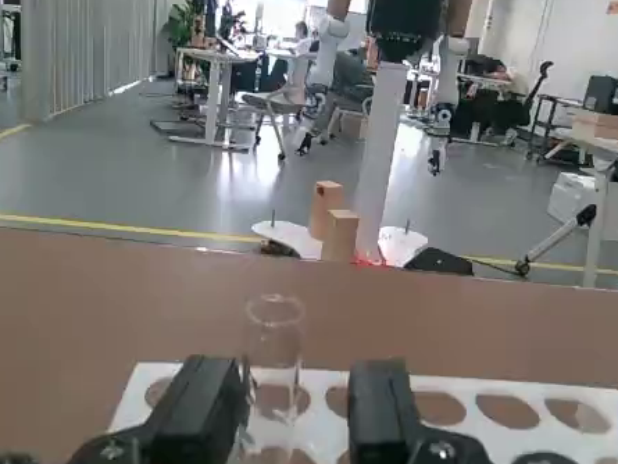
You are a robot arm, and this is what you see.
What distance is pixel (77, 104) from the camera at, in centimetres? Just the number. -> 526
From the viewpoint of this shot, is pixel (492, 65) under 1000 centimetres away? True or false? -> true
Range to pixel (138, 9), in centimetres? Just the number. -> 679
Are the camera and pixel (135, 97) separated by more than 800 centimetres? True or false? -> false
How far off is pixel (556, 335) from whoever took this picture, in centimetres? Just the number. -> 46
